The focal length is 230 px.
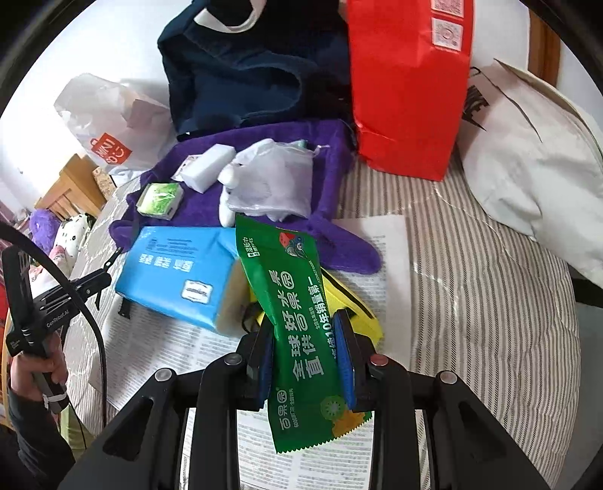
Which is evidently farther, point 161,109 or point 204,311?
point 161,109

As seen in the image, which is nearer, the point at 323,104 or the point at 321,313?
the point at 321,313

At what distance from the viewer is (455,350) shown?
0.15 m

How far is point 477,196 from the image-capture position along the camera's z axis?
0.690 feet

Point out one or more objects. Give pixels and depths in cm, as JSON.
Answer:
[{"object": "newspaper", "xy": [158, 339], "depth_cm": 20.9}, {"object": "green wet-wipe packet", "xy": [301, 320], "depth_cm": 10.2}]

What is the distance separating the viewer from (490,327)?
0.15m

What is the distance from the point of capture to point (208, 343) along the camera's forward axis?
7.83 inches

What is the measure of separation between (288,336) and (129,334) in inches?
10.18

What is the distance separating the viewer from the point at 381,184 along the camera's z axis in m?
0.26

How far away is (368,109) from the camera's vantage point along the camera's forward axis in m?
0.20

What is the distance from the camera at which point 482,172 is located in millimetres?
191

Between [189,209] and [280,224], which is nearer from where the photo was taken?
[280,224]

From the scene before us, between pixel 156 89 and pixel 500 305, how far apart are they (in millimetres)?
765

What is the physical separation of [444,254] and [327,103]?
25.1 centimetres

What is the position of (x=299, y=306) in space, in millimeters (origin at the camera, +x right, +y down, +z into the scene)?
(-3, 23, 106)

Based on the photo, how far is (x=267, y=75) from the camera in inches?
12.34

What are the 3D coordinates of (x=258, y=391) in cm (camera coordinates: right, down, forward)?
(-1.5, 4.3, 6.4)

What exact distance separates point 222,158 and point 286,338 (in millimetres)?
295
